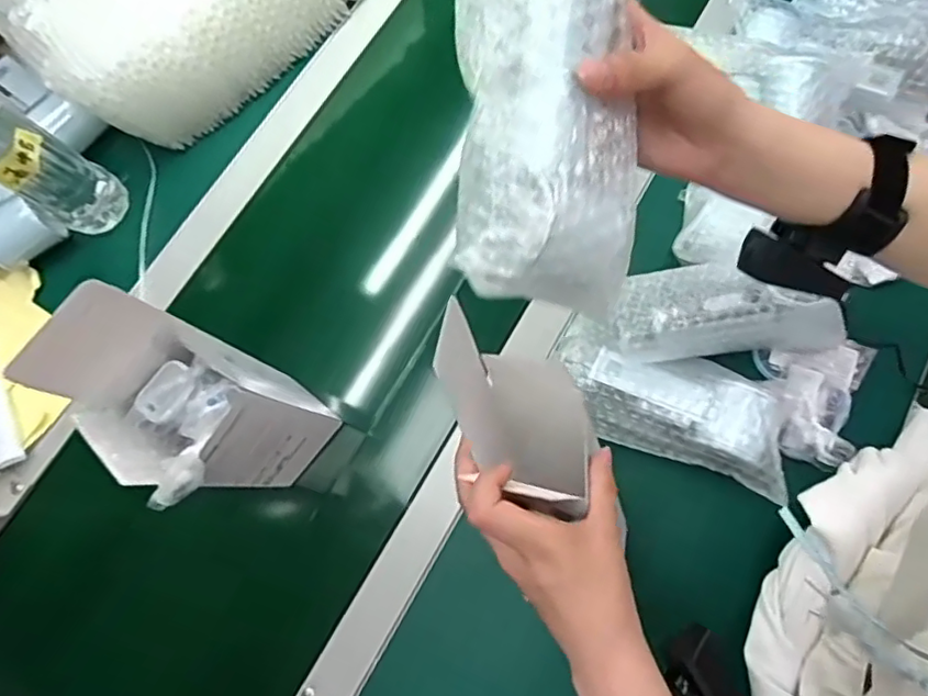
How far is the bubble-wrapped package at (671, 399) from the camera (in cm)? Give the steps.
Opposite edges: (555, 351), (778, 435)
Real size ≈ 19.3 cm
Apparent size = sqrt((778 - 555)^2 + (435 - 351)^2) = 238 px
Focal length ≈ 630 px
Distance = focal length * real size / apparent size = 630 * 19.3 / 238 = 51.1 cm
